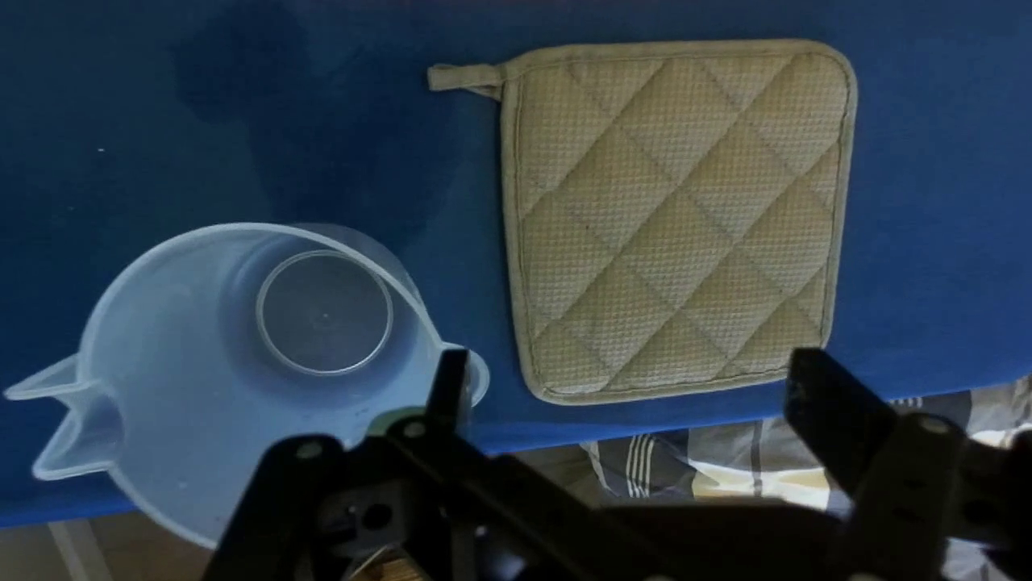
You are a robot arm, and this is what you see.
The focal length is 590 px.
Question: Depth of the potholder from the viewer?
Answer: About 337 mm

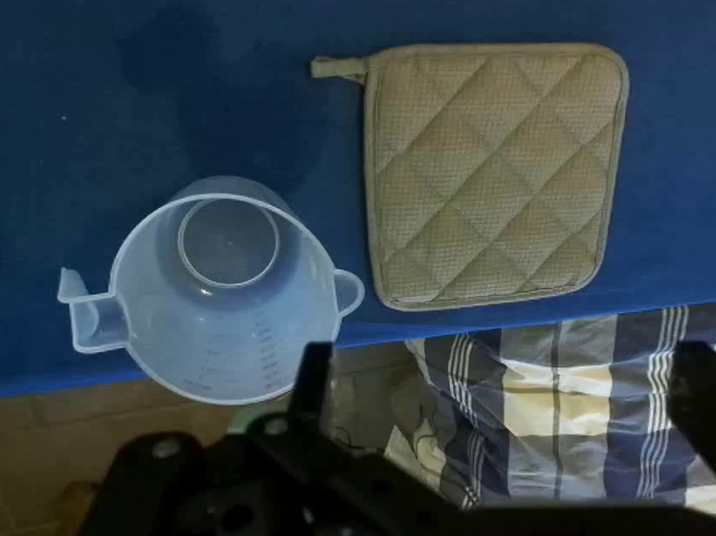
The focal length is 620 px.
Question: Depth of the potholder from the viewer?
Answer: About 473 mm

